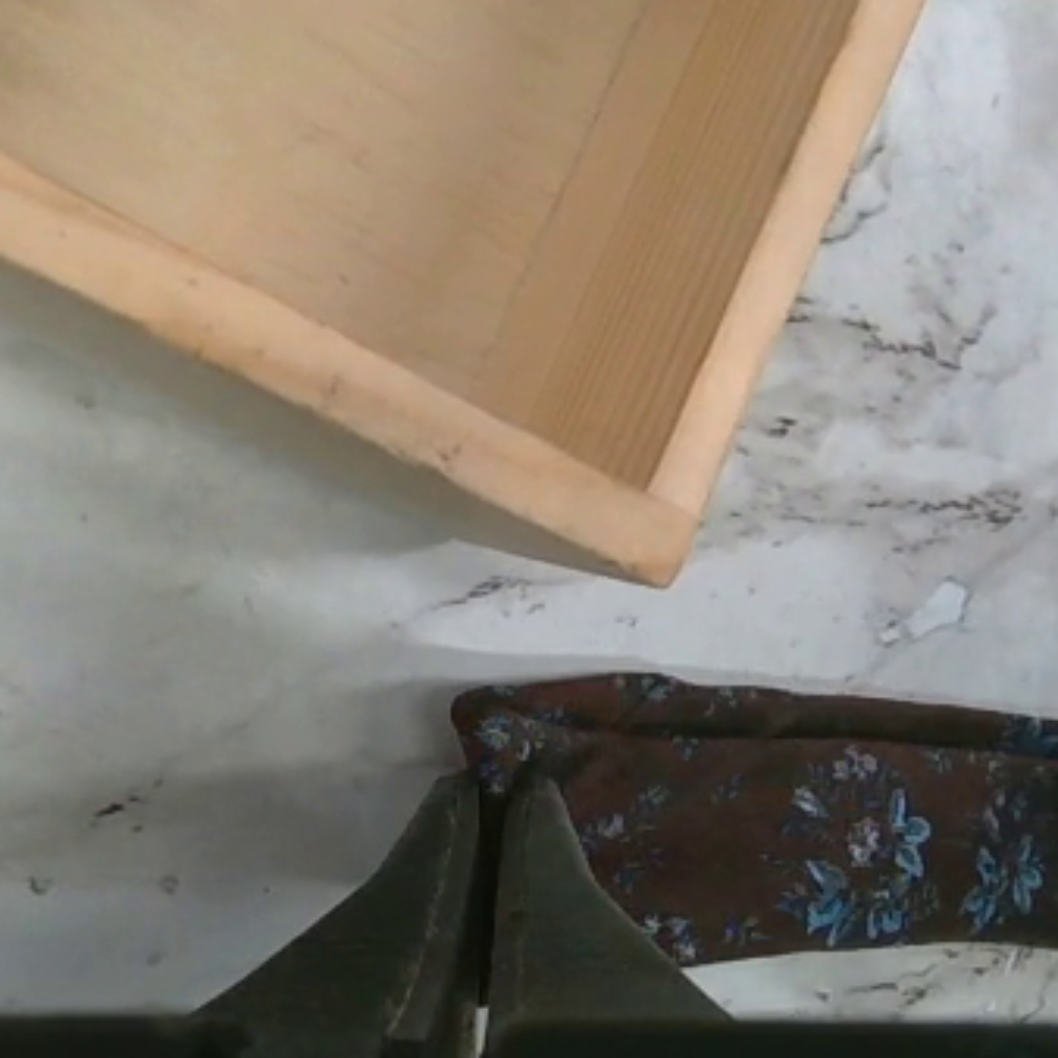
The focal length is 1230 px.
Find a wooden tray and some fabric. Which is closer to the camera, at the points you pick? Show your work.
Wooden tray: at (458, 164), depth ≈ 14.7 cm
Fabric: at (755, 821), depth ≈ 17.3 cm
Depths: 14.7 < 17.3
Closer to the camera: wooden tray
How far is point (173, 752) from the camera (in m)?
0.146
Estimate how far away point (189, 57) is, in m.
0.132
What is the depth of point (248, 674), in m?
0.149
